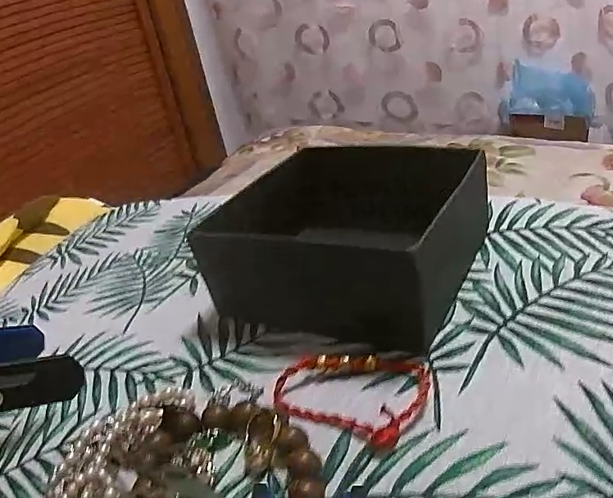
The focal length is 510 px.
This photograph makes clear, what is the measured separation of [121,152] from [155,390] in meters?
1.106

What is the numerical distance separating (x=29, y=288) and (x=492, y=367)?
1.289ft

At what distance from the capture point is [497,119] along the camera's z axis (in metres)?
1.982

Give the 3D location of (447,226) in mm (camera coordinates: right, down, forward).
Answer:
(64, -12, 228)

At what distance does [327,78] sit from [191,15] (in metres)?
0.724

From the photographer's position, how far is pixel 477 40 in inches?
73.24

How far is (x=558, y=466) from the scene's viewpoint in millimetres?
156

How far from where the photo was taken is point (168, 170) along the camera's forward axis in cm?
139.3

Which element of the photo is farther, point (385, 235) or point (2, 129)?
point (2, 129)

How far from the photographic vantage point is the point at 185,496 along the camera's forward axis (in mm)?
178

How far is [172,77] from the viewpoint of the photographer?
1.390m

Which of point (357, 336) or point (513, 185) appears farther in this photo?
point (513, 185)

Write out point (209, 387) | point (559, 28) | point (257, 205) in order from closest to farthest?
point (209, 387) < point (257, 205) < point (559, 28)

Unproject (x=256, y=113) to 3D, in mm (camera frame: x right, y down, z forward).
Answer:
(-240, -672, 2407)

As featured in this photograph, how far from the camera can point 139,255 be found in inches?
15.78

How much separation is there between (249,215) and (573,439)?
0.217 m

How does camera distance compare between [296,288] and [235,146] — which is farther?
[235,146]

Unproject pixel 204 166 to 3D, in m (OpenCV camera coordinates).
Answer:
(-0.310, -0.263, 1.535)

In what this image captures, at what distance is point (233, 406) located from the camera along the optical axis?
0.207 metres

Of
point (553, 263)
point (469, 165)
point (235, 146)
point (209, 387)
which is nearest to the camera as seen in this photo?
point (209, 387)

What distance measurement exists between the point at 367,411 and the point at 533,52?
6.642ft

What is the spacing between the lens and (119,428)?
0.202 m

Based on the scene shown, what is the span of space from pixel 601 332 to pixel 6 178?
1.060 meters
